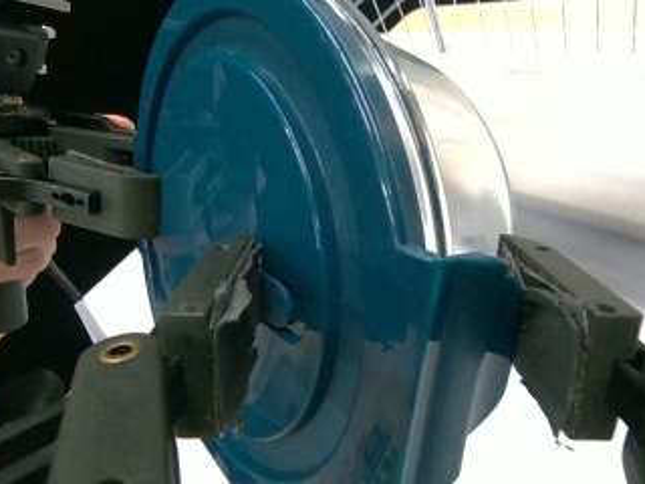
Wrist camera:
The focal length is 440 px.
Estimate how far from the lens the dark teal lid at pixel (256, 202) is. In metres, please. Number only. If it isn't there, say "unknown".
0.101
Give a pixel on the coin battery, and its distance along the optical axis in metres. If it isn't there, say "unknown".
unknown
